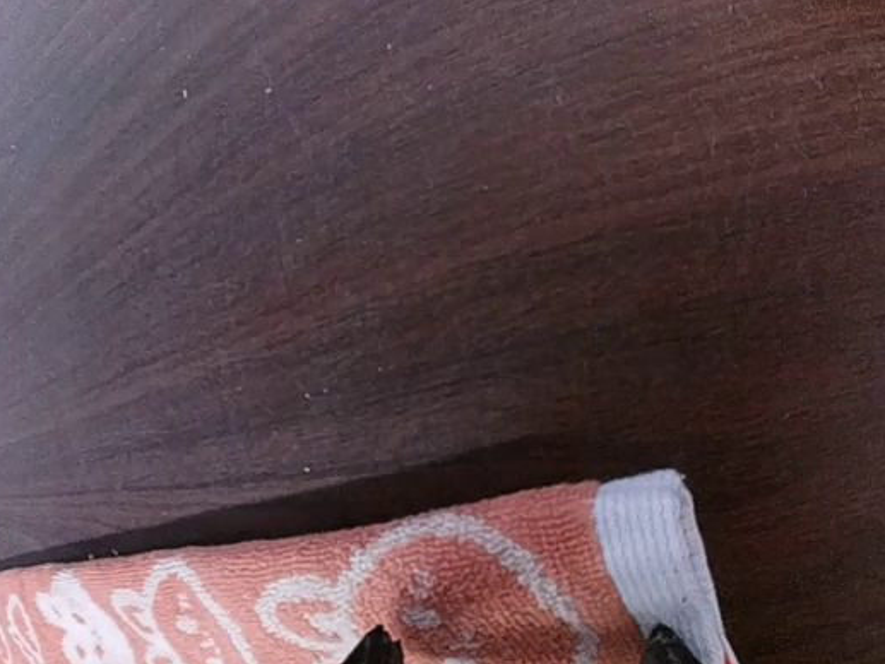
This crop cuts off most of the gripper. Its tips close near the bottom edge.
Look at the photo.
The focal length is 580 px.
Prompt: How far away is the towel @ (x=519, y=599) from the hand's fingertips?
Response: Looks like 1.3 cm.

